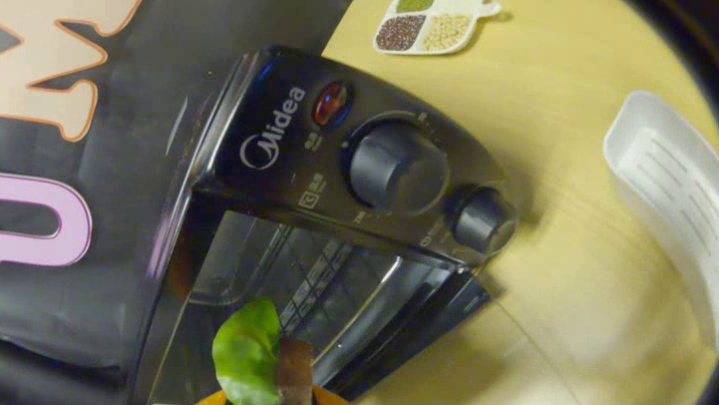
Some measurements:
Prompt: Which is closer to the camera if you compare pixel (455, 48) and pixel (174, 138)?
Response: Pixel (455, 48) is closer to the camera.

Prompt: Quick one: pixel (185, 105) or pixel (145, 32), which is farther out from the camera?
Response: It would be pixel (185, 105).

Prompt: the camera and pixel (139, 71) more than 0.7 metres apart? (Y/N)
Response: N

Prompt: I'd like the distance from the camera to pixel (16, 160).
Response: Looks like 0.325 metres.

